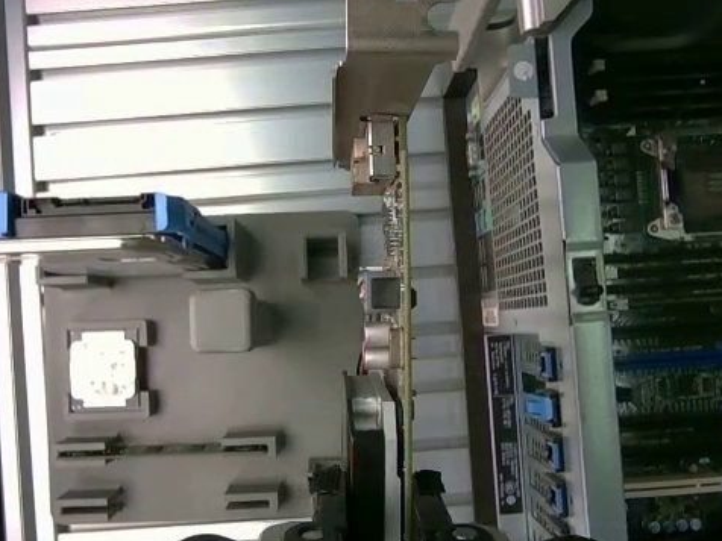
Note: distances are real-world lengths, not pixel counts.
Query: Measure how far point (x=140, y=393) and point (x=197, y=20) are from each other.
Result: About 264 millimetres.
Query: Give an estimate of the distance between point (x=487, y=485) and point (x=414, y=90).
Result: Estimated: 314 millimetres.
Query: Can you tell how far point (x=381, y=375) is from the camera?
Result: 160 millimetres or so.
